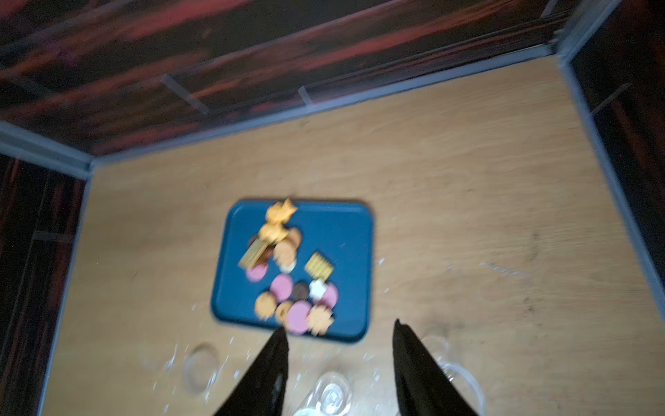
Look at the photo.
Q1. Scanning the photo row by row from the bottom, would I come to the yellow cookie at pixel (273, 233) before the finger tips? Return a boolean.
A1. False

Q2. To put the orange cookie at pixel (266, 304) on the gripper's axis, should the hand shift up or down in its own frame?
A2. down

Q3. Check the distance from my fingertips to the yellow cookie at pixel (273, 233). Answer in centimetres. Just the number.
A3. 36.9

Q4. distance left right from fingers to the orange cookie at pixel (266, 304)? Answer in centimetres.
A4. left by 12.8

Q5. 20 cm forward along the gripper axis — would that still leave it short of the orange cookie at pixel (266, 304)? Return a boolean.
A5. True

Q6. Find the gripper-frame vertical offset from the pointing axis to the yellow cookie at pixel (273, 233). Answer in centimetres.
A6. down by 15.3

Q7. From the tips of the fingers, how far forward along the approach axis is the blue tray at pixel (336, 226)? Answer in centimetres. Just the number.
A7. 31.3

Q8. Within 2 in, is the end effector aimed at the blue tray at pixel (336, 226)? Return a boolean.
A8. False

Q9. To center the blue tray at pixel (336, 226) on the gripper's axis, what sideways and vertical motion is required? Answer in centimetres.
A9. left by 0.4, down by 13.9

